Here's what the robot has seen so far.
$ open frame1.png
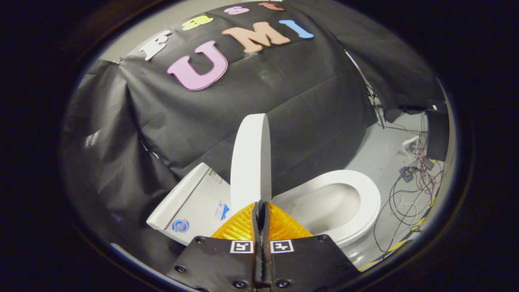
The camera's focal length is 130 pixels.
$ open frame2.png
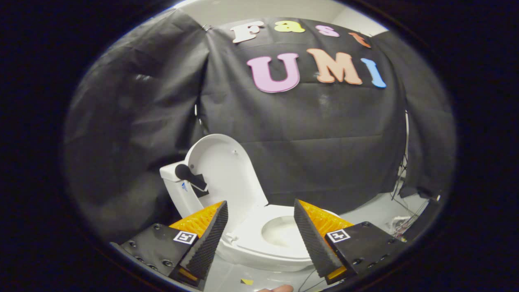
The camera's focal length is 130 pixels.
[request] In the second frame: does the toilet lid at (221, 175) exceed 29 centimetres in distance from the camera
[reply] Yep
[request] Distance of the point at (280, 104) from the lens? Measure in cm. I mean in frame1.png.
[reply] Approximately 64.7 centimetres
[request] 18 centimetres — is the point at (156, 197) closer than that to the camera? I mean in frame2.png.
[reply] Nope
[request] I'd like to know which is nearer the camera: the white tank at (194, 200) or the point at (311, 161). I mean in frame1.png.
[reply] The white tank at (194, 200)
